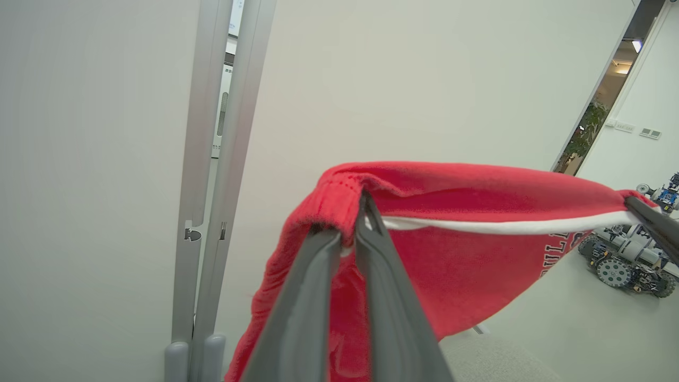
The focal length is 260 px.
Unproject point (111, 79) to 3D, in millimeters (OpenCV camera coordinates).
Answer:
(-261, -118, 284)

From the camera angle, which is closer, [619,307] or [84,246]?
[84,246]

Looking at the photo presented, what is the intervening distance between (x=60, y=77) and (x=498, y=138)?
0.810 meters

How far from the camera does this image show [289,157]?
1.392ft

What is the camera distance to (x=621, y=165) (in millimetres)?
2874

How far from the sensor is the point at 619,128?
2951 millimetres

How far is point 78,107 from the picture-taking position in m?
0.280

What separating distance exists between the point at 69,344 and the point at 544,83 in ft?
3.668

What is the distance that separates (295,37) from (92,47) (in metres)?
0.232

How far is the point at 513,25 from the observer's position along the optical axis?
51.3cm

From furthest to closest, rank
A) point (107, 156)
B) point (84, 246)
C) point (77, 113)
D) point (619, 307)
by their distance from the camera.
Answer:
1. point (619, 307)
2. point (84, 246)
3. point (107, 156)
4. point (77, 113)

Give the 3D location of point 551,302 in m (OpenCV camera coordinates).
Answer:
(1.289, 0.730, 1.515)

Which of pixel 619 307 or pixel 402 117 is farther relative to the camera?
pixel 619 307

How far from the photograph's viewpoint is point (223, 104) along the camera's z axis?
34.9cm

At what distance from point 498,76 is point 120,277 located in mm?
802

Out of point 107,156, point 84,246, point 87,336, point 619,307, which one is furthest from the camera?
point 619,307

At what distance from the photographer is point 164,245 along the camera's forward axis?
1.297 feet

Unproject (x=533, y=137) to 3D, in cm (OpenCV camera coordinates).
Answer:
(55.1, -12.9, 71.9)

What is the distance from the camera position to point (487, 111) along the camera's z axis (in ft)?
1.932

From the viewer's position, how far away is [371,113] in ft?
1.507

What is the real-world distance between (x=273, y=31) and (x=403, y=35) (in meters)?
0.214

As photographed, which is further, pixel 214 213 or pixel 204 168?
pixel 214 213

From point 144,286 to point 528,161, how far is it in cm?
97.9
